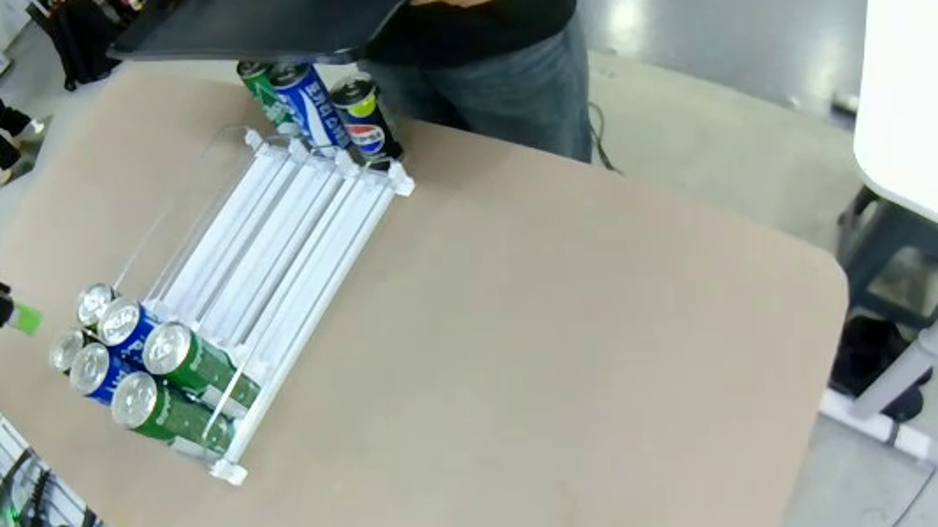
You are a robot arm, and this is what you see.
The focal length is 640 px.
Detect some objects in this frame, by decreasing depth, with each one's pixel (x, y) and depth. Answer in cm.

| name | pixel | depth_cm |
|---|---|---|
| white can rack | [257, 278] | 71.3 |
| green soda can | [253, 74] | 67.6 |
| blue soda can | [299, 86] | 65.1 |
| black soda can | [357, 101] | 62.5 |
| blue soda can | [125, 325] | 57.2 |
| blue soda can | [95, 373] | 56.5 |
| green soda can | [173, 352] | 53.9 |
| green soda can | [146, 406] | 52.7 |

